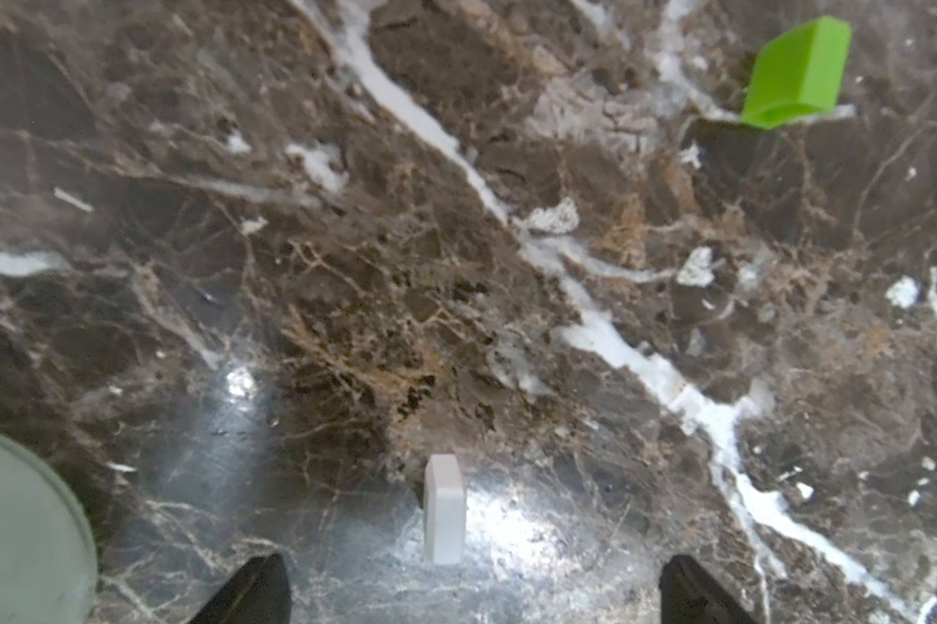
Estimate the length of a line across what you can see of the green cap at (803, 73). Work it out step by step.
True span ≈ 1.8 cm
Edge pixels: (755, 62), (840, 83)
Apparent span = √((840 − 755)² + (83 − 62)²) = 88 px
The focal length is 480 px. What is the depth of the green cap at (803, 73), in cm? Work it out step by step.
Distance = focal length × true span / apparent span = 480 × 1.8 / 88 = 9.8 cm
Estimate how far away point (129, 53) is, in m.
0.094
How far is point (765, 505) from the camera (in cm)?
13.5
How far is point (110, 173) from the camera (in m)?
0.096
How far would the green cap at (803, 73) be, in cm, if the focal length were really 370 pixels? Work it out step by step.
Distance = focal length × true span / apparent span = 370 × 1.8 / 88 = 7.6 cm
